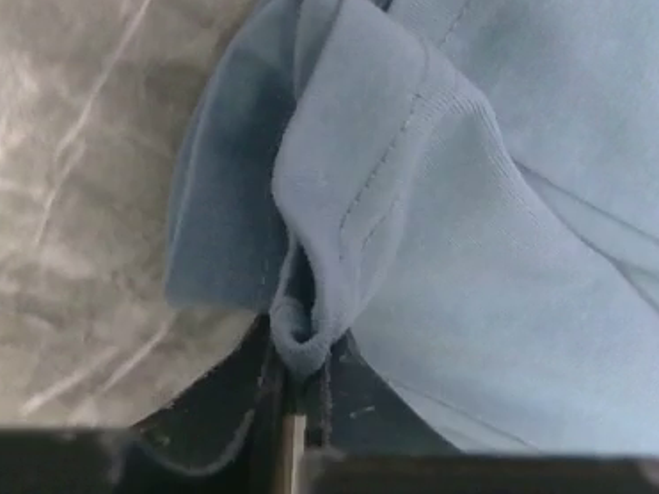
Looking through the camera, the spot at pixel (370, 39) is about 13.2cm away.
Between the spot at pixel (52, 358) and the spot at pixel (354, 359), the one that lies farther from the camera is the spot at pixel (52, 358).
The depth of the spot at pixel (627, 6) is 15.2cm.
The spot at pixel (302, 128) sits 13.2cm from the camera.
